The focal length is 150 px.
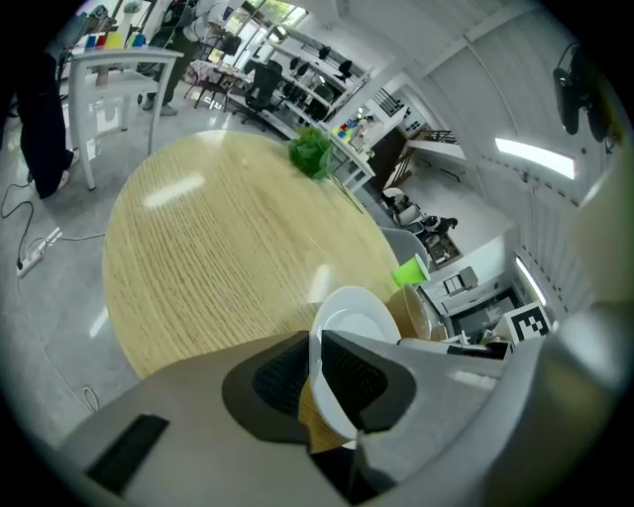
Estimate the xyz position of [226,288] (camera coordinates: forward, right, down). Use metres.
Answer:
(0.112, -0.072, 0.028)

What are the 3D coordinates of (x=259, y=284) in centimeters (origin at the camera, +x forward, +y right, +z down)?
(13.2, -5.1, 2.7)

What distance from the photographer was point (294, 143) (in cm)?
27.5

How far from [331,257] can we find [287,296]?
0.101 m

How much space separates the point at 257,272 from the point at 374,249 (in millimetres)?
311

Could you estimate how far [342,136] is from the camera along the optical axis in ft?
4.397

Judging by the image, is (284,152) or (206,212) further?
(284,152)

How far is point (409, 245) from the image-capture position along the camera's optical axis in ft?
2.339

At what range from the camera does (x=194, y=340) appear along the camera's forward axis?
7.9 cm

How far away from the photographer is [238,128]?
163.3 centimetres

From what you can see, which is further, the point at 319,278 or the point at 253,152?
the point at 253,152

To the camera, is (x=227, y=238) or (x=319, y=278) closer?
(x=227, y=238)

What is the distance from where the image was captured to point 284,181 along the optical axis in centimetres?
24.8

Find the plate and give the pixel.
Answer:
[360,316]

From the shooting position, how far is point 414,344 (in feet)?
0.434

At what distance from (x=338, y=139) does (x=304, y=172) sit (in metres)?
1.393

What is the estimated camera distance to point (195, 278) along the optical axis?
0.325 feet

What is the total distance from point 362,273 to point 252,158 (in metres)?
0.280
